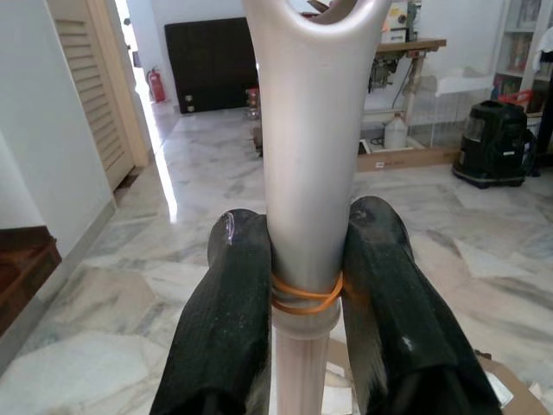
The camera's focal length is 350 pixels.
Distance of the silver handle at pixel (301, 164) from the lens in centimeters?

7.3 cm.

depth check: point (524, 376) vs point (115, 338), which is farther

Point (115, 338).

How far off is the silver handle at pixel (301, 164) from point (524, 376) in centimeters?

114.3 cm.

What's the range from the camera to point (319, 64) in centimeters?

6.3 cm.

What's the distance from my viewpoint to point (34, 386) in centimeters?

99.0 cm.

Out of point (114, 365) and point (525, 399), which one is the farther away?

Point (114, 365).

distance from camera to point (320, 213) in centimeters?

8.0 cm.

